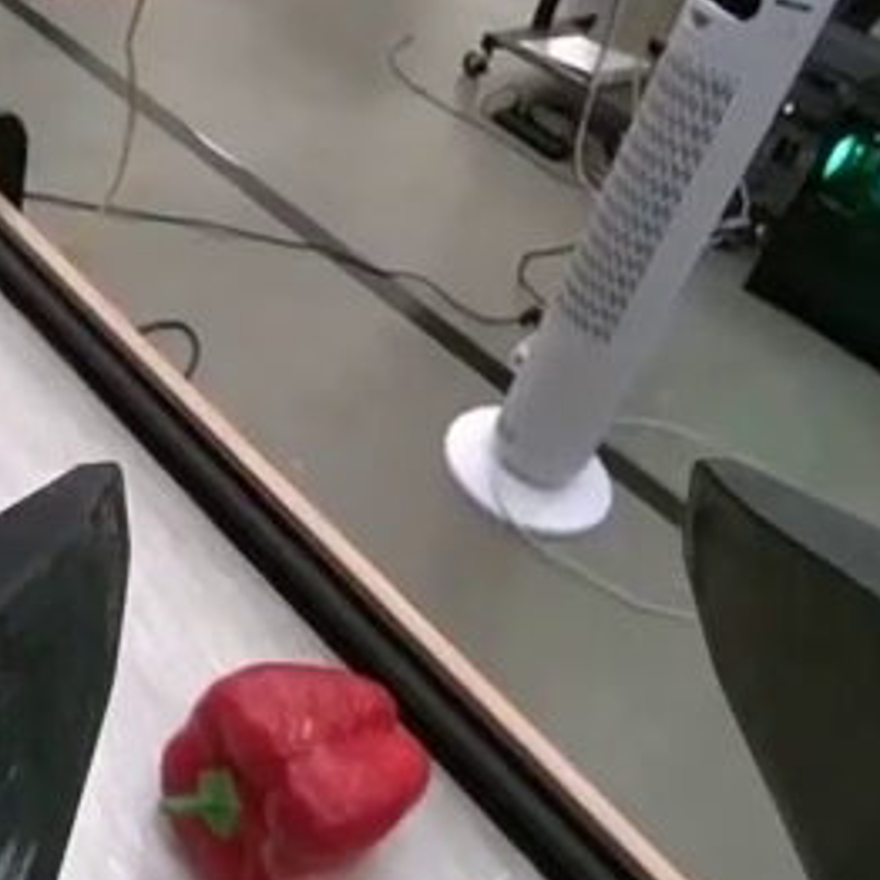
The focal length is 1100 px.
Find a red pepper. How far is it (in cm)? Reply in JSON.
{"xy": [297, 760], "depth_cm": 33.4}
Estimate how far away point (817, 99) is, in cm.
271.3
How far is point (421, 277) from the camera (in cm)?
251.1
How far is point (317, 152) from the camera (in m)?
2.908
